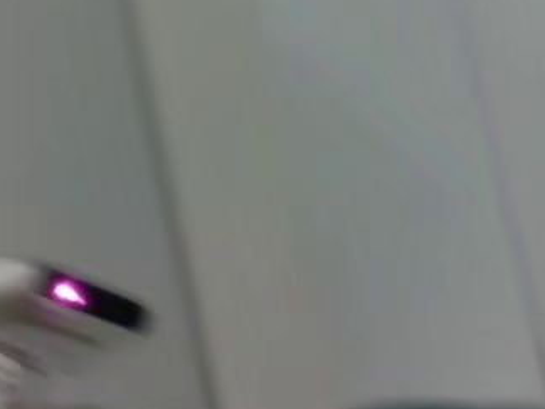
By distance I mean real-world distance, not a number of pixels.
| spatial distance the spot at (246, 332) to the spot at (525, 95) | 0.68 m |
| the spot at (485, 37) range from camera | 0.77 m |
| the spot at (246, 332) range from camera | 1.34 m |
| Distance (the spot at (0, 108), the spot at (312, 288)) | 0.57 m |
| the spot at (525, 95) camera range | 0.74 m |
| the spot at (312, 288) camera distance | 1.13 m |
